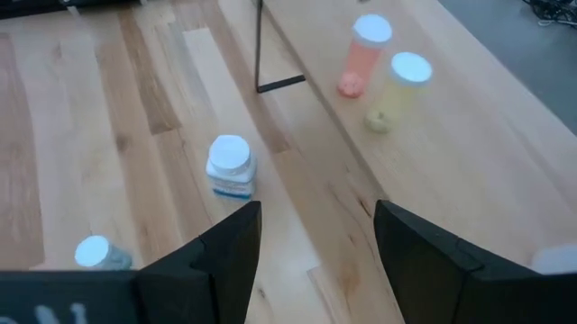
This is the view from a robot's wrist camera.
Q1. If fog creeps into the image from the bottom edge, which of the white bottle at (231, 163) or the small pinkish medicine bottle at (371, 27) is swallowed first?
A1. the white bottle

Q2. If this shot were printed on clear film and looked at from the front, would the small pinkish medicine bottle at (371, 27) appear on the right or left of the white bottle at (231, 163)?
A2. right

Q3. Which half of a non-mirrored copy of this photo contains the yellowish bottle at (411, 70), right or left?
A3. right

Q4. If you removed whichever of the white bottle at (231, 163) or the yellowish bottle at (411, 70) is further right in the image, which would remain?
A4. the white bottle

Q5. If a depth cutoff kept only the closer of the yellowish bottle at (411, 70) and the white bottle at (231, 163), would the yellowish bottle at (411, 70) be cut out?
A5. no

